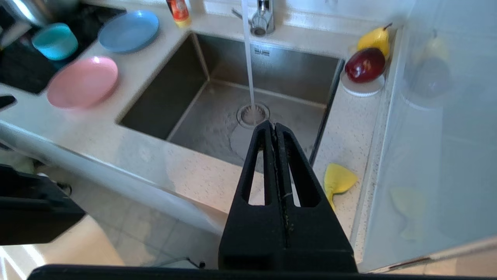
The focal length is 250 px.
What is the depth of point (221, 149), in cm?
82.1
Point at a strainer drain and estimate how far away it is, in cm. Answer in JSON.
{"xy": [245, 116], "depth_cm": 87.3}
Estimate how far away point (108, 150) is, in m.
0.607
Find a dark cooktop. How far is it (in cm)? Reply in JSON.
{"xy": [28, 70], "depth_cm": 79.2}
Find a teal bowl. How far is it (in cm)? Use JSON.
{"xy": [54, 41], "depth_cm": 83.3}
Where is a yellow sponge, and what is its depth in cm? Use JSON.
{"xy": [340, 179], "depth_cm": 48.8}
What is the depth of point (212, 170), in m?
0.548
